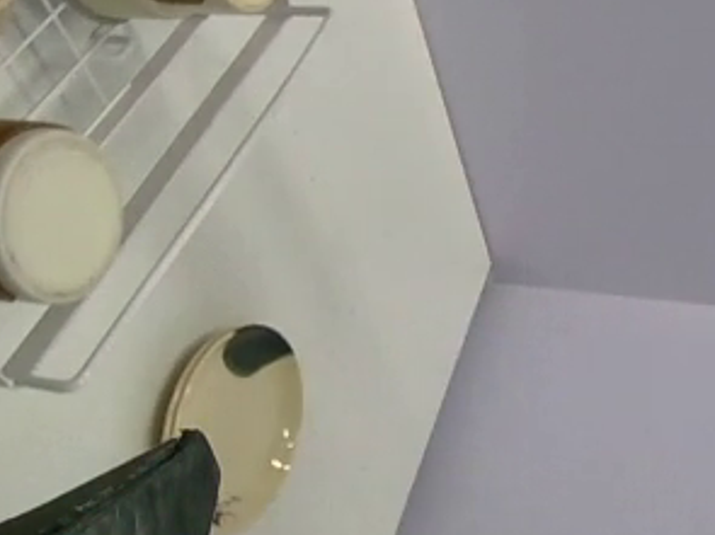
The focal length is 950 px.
Of the spot at pixel (236, 238) and the spot at pixel (379, 221), the more distant from the viewpoint is the spot at pixel (379, 221).
The z-distance from the camera to the spot at pixel (512, 298) is 1216 millimetres.
The spot at pixel (515, 412) appears at a camera distance of 1108 millimetres.
From the camera, the spot at pixel (427, 456) is more distant than the spot at pixel (115, 289) by 509 millimetres.
The 3D distance between the spot at pixel (115, 289) and the spot at pixel (405, 192) comes to 412 millimetres.
distance from the spot at pixel (427, 456) to the spot at pixel (379, 221) is roughly 336 millimetres
